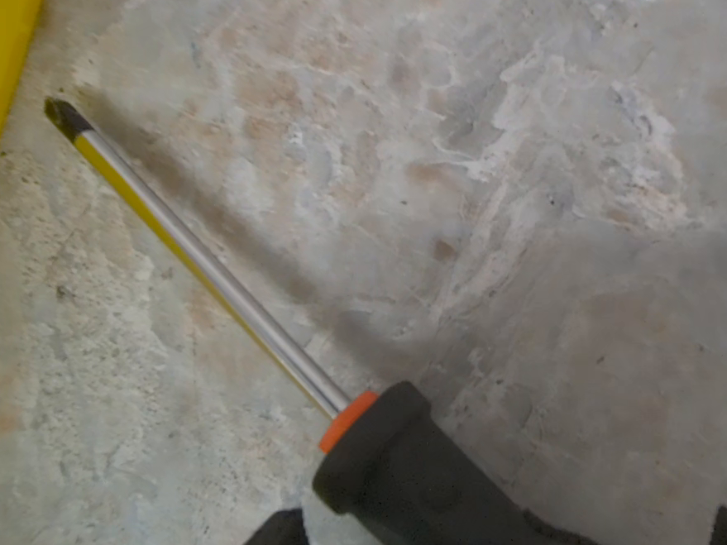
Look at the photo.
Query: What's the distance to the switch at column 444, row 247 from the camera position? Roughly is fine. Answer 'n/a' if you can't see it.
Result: n/a
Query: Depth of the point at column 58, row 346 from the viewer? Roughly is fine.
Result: 16 cm
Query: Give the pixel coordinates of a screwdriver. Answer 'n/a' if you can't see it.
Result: column 428, row 490
